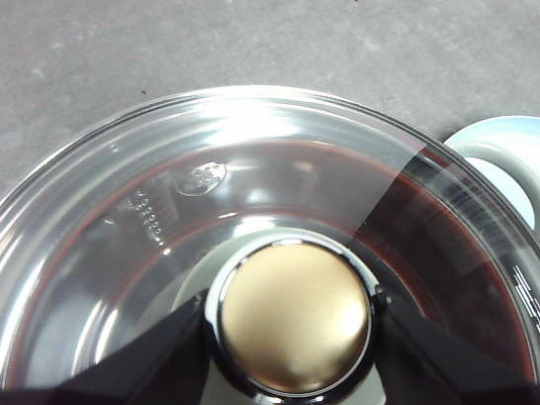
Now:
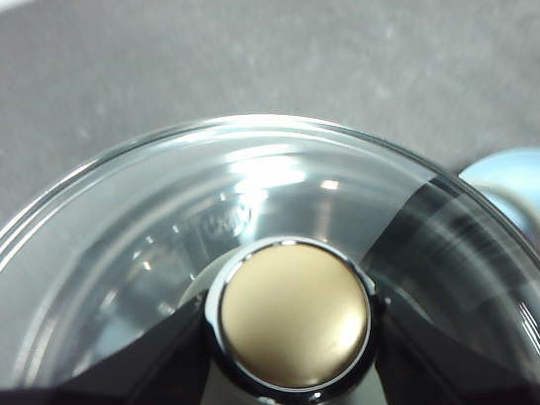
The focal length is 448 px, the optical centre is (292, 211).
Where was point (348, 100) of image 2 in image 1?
[334, 51]
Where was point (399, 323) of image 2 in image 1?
on the gripper
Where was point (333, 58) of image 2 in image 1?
[319, 3]
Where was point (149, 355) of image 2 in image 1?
on the gripper
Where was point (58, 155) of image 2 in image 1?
[8, 96]
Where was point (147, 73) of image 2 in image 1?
[111, 7]
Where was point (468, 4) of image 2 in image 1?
out of view
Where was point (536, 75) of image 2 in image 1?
[531, 36]
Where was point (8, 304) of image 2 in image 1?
out of view
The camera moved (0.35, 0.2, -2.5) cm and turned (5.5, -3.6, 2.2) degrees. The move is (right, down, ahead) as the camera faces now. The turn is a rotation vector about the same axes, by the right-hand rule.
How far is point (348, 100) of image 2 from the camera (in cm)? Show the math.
In image 1: (334, 51)
Lens distortion: small
Without the rotation = (334, 51) rotated by (-5.5, 3.6, -2.2) degrees = (356, 95)
Disparity in x = 356 - 348 = 8 px, too small to triangulate
Depth: about 44.0 cm
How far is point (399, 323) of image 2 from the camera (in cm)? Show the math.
In image 1: it moves with the camera, so can't triangulate
Depth: about 10.4 cm
